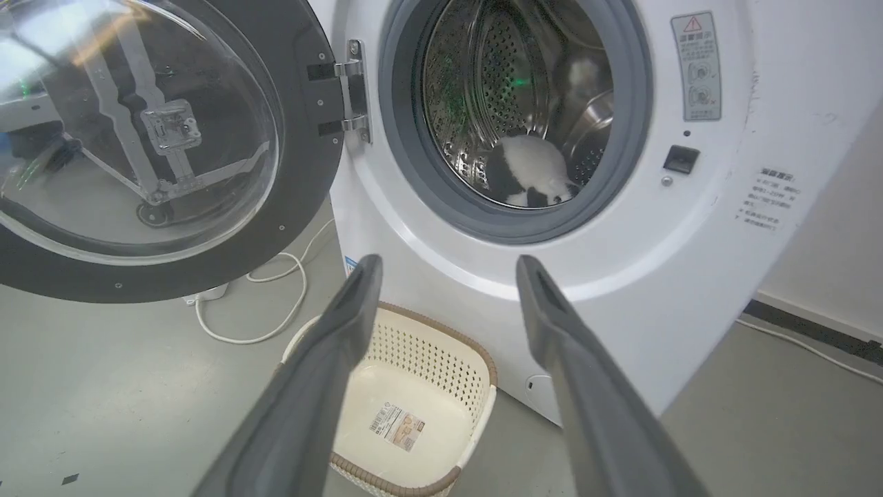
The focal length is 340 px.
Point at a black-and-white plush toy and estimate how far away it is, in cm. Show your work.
Position in the image: (526, 168)
Opposite edges: (485, 170), (566, 170)
Apparent size = 566 - 485 = 81 px
Real size ~ 14.8 cm
Distance from the camera = focal length * real size / apparent size = 340 * 14.8 / 81 = 62.1 cm
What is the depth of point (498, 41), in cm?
69.4
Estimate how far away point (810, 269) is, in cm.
65.4
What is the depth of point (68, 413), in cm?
57.0
